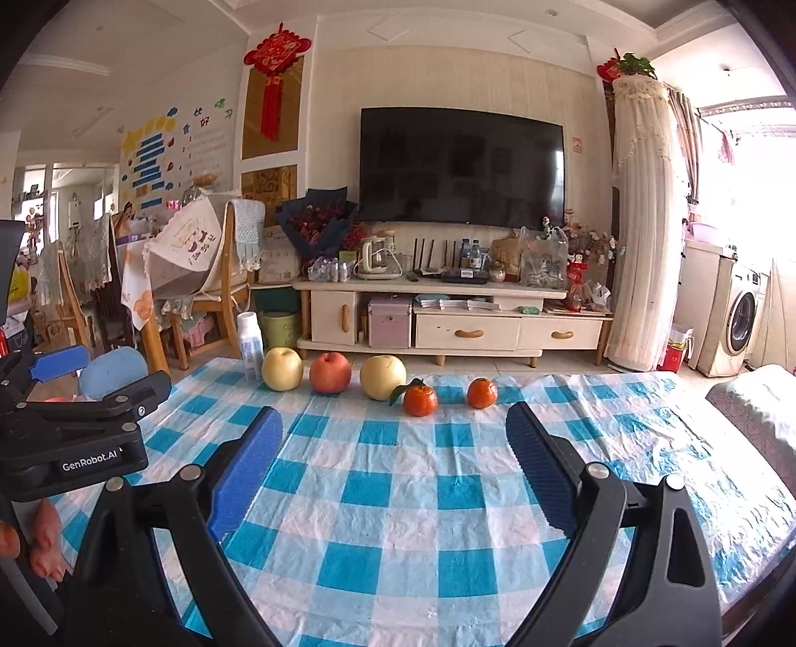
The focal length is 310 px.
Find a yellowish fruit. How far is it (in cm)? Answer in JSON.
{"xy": [382, 374], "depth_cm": 49.4}
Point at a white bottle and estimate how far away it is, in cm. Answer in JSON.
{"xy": [249, 338], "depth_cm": 53.5}
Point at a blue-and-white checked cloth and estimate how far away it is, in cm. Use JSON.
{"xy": [388, 526], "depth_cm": 27.4}
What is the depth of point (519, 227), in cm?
160.3
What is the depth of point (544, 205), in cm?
154.1
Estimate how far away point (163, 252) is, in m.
1.05
